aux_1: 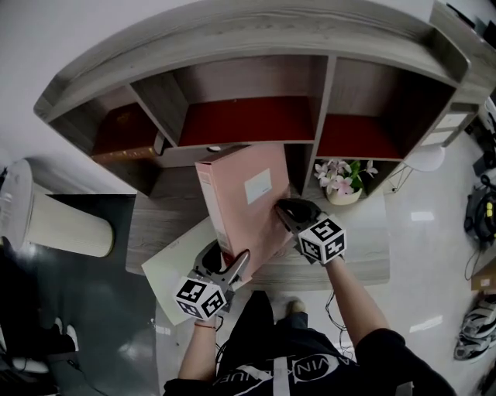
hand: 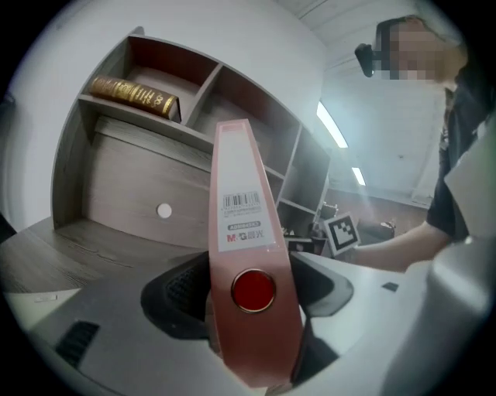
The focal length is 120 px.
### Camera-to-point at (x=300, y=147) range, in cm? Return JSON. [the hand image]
{"result_cm": 48.9}

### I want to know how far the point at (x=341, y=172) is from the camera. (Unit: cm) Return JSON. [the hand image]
{"result_cm": 357.2}

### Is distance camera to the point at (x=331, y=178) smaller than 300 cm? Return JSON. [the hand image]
{"result": false}

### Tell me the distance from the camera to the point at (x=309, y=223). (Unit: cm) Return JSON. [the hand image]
{"result_cm": 49.0}

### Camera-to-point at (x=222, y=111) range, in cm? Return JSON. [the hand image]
{"result_cm": 34.5}

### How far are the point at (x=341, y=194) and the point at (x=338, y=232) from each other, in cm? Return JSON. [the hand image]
{"result_cm": 551.6}

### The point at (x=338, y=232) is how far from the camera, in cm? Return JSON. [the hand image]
{"result_cm": 17.6}

